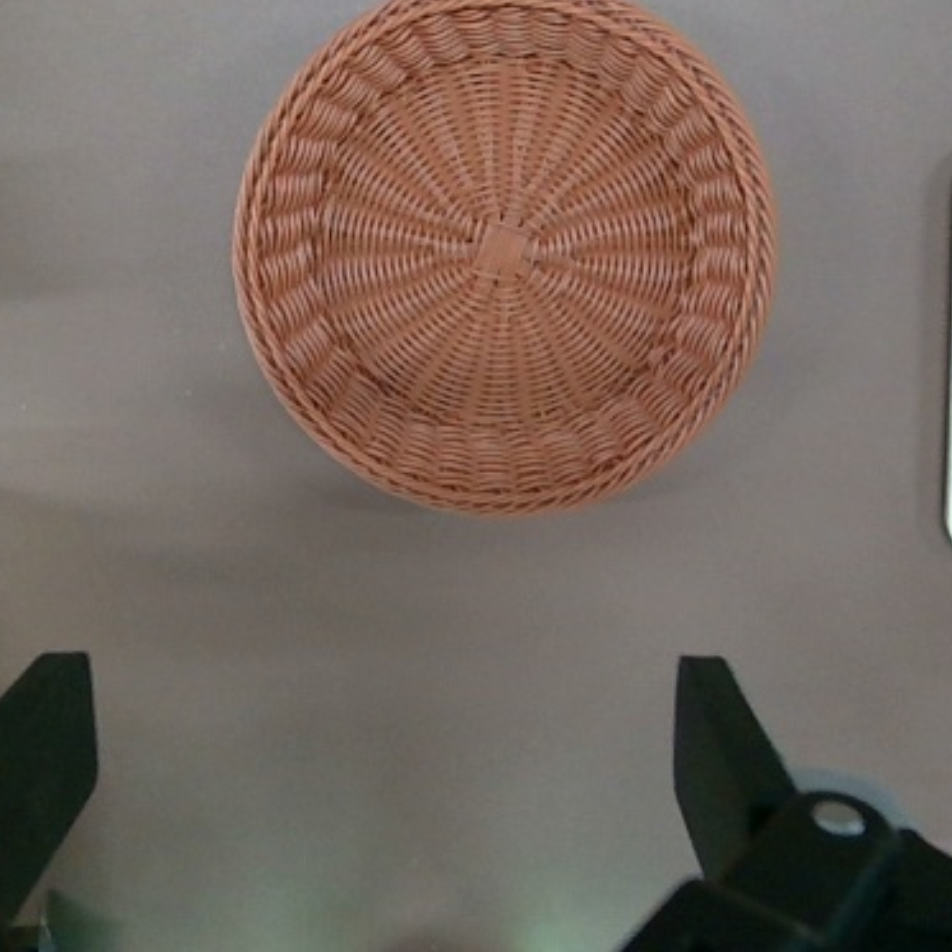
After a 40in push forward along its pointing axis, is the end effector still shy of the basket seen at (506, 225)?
no
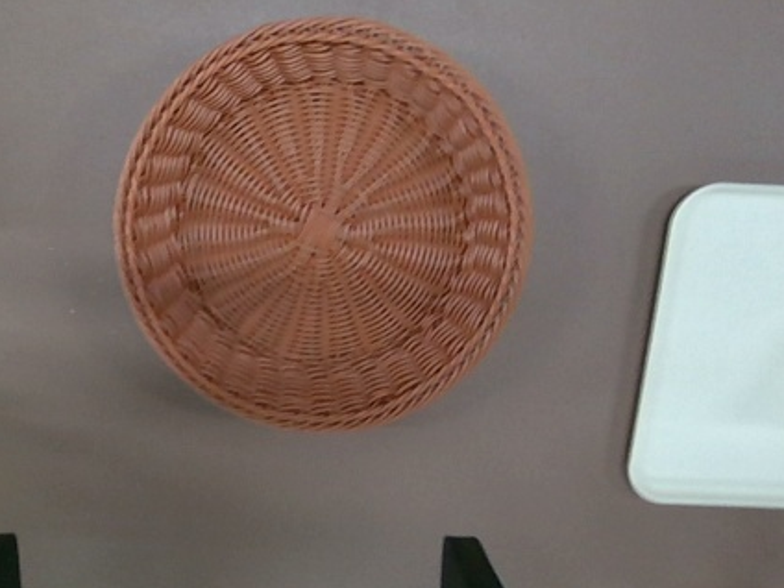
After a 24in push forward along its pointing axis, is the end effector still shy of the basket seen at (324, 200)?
no
